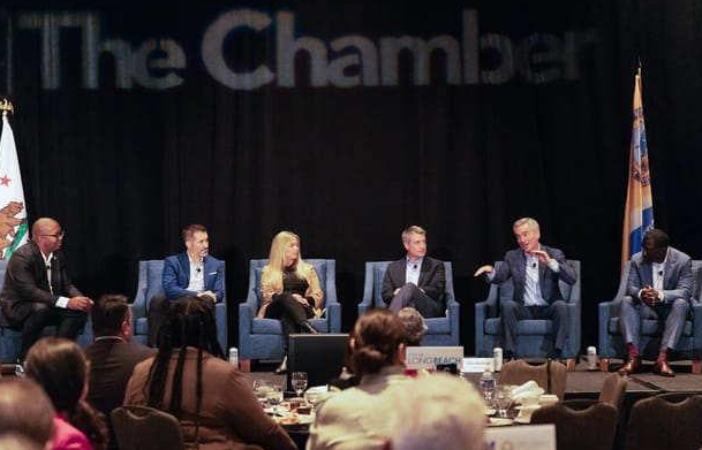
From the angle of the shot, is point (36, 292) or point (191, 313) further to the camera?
point (36, 292)

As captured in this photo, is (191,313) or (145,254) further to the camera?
(145,254)

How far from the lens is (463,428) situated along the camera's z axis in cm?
333

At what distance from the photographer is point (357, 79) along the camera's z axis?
51.6 ft

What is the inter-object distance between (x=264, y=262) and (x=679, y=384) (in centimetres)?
362

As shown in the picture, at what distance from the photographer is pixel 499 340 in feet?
46.6

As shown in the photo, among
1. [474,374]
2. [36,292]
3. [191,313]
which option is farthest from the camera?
[36,292]

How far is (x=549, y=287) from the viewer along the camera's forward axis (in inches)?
564

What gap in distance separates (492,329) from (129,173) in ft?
11.4

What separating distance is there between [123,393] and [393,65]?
29.1 ft

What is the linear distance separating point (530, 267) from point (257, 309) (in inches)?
83.1

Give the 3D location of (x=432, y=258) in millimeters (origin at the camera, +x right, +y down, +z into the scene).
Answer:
(667, 272, 15578)

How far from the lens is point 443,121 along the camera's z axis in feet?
51.3

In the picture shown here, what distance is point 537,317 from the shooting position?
1424 cm

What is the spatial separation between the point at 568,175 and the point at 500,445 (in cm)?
1076

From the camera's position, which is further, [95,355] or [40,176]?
[40,176]

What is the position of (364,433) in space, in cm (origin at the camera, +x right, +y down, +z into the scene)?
(4, 60, 550)

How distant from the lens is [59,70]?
15.7 m

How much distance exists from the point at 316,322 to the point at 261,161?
2.07 metres

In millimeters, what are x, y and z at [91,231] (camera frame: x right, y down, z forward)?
(-2135, 57, 15736)

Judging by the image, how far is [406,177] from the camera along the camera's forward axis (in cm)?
1577

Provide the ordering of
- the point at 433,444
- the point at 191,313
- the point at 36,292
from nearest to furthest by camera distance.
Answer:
the point at 433,444, the point at 191,313, the point at 36,292

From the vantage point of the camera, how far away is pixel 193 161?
15714 mm
